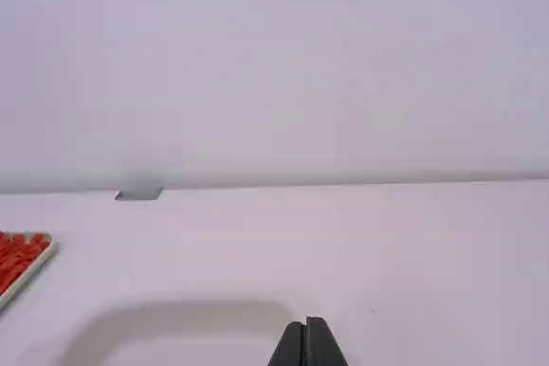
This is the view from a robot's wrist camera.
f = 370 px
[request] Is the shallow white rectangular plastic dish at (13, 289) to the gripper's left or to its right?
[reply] left
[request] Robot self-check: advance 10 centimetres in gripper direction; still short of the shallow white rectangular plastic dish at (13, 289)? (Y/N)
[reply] Y
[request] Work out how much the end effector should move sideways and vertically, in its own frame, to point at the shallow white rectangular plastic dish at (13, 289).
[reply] left by 30.1 centimetres, down by 17.1 centimetres
